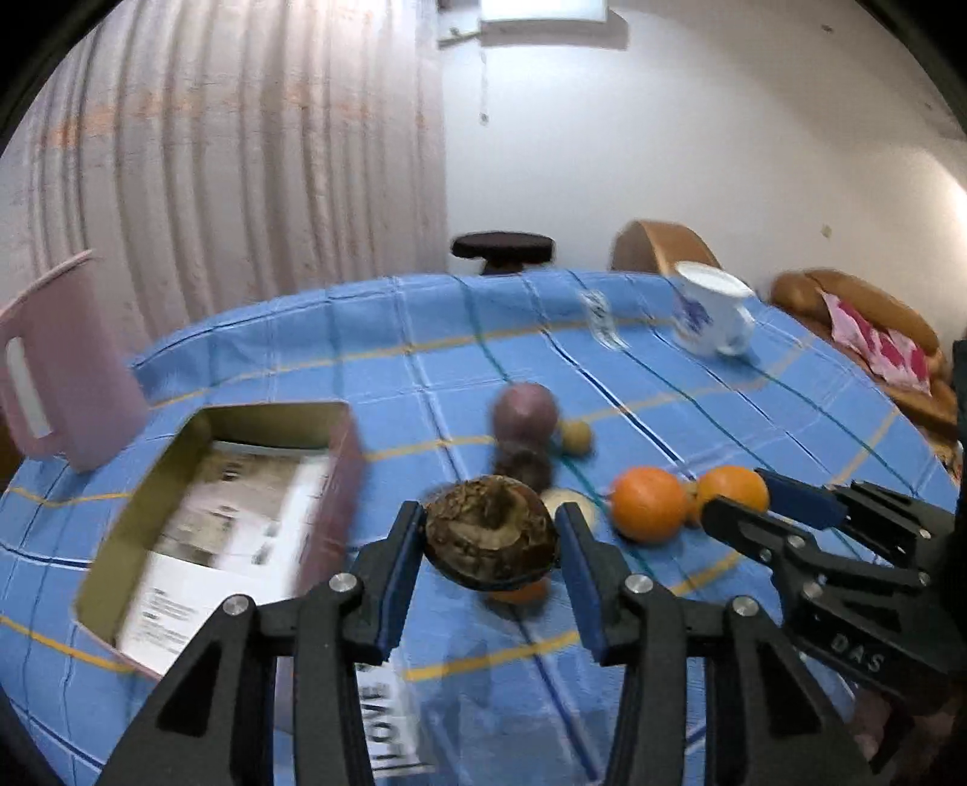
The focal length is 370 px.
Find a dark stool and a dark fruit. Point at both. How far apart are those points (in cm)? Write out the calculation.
Dark stool: pixel (505, 252), depth ≈ 195.3 cm
Dark fruit: pixel (525, 410), depth ≈ 23.4 cm
Offset across the image ≈ 92.8 cm
Depth offset = 195.3 − 23.4 = 171.9 cm
Total distance = √(offset across the image² + depth offset²) = √(92.8² + 171.9²) = 195.3 cm
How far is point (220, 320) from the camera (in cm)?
35.9
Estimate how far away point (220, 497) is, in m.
0.21
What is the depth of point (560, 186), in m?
2.15
